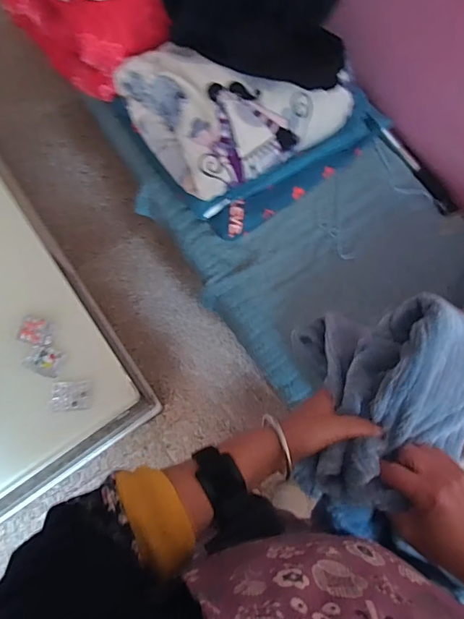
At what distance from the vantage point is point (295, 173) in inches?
42.00

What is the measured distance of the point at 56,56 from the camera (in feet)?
3.651

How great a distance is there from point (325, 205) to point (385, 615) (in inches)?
36.50

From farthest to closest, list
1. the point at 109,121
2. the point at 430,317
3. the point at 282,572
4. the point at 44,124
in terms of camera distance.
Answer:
the point at 44,124, the point at 109,121, the point at 430,317, the point at 282,572

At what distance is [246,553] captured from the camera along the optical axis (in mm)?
325

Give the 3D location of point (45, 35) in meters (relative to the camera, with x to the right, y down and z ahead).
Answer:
(-0.473, -0.692, 1.106)

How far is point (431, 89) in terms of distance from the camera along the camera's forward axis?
98.5 centimetres

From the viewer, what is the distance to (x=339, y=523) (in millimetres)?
510

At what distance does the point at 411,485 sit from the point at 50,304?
2.476 ft

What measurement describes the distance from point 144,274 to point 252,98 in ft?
2.178

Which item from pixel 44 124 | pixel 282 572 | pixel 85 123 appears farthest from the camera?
pixel 44 124

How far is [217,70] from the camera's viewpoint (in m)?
0.944

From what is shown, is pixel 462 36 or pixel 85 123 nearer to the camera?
pixel 462 36

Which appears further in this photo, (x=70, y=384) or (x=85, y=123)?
(x=85, y=123)

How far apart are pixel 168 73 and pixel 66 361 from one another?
644 mm

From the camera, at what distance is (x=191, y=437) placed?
1.269 meters

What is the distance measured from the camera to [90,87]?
1.096 metres

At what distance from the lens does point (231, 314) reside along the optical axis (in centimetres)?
103.4

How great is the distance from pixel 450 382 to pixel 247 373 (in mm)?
890

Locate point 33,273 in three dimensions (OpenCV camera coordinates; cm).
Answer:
(-41.8, -7.5, 92.1)

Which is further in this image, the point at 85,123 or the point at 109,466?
the point at 85,123

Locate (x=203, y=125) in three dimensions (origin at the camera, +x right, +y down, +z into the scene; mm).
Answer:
(-60, -385, 916)

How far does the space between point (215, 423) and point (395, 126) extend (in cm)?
93.4
